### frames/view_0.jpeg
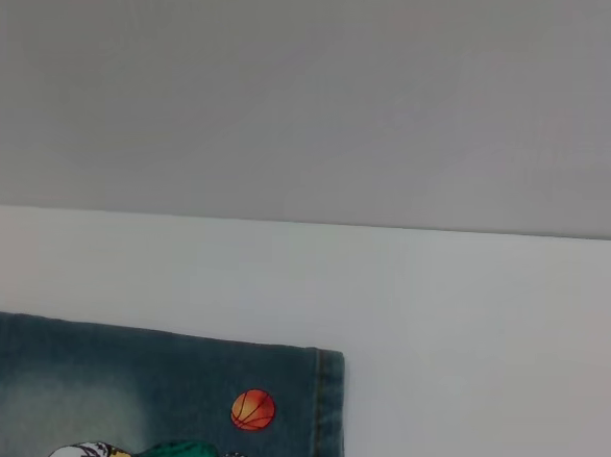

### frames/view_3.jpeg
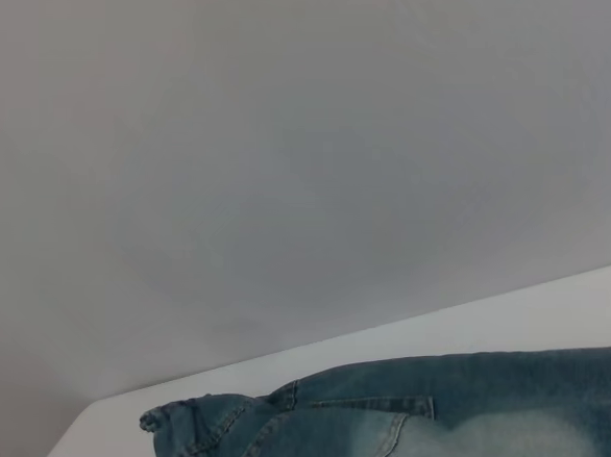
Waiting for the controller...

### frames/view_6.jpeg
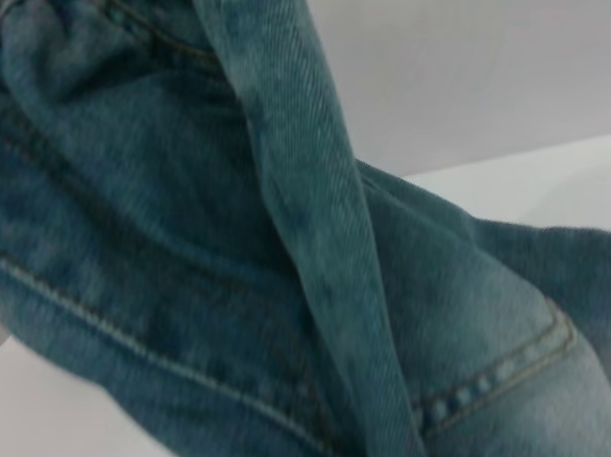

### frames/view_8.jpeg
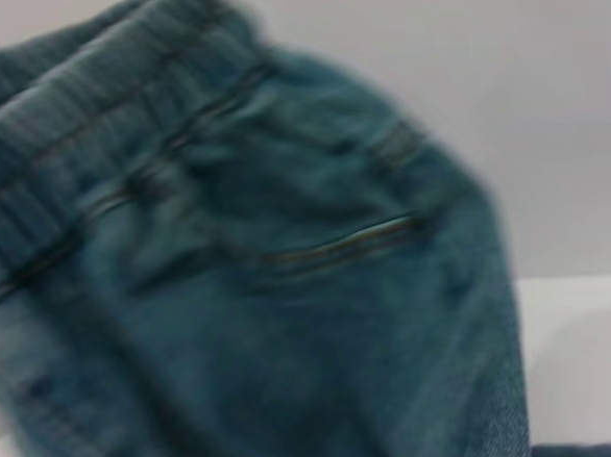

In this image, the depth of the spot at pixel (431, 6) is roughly 29.7 centimeters.
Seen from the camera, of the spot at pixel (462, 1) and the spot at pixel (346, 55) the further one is the spot at pixel (346, 55).
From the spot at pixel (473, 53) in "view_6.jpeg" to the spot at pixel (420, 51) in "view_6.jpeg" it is 2.9 centimeters.
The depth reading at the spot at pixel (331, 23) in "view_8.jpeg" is 32.6 centimeters.
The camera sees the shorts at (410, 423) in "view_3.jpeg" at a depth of 39.0 centimeters.
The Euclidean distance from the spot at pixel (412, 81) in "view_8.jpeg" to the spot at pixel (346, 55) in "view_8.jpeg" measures 3.8 centimeters.
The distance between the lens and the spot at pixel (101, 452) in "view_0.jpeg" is 36.9 centimeters.
